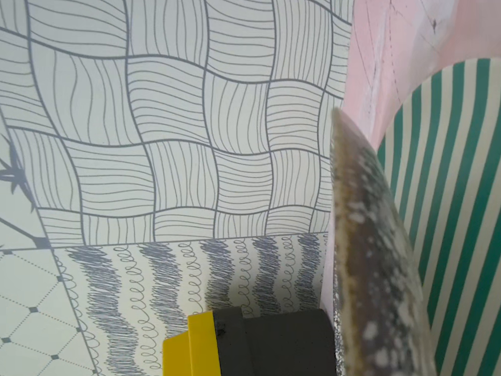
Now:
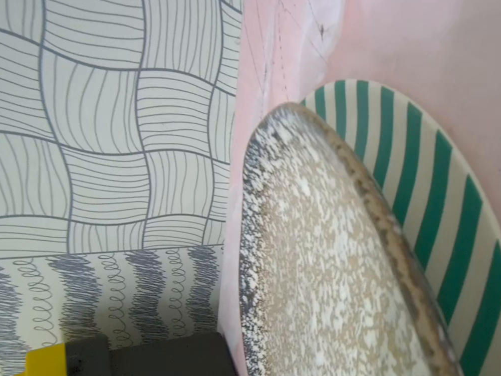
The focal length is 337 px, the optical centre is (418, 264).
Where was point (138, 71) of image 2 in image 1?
[268, 83]
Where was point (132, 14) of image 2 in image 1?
[266, 35]
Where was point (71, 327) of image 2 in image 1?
[213, 300]
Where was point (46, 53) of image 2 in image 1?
[208, 75]
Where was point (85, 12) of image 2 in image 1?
[235, 38]
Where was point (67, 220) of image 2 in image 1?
[214, 211]
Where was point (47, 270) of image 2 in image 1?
[199, 252]
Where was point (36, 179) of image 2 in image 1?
[196, 177]
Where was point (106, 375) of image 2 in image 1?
[243, 337]
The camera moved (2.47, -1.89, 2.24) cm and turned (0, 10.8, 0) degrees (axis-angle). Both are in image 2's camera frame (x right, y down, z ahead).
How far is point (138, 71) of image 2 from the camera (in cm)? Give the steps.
In image 1: (268, 83)
Lens distortion: small, but non-square pixels can throw off triangulation
Estimated depth ≈ 28.3 cm
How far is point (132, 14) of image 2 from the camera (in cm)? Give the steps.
In image 1: (266, 35)
Lens distortion: small, but non-square pixels can throw off triangulation
Estimated depth ≈ 26.4 cm
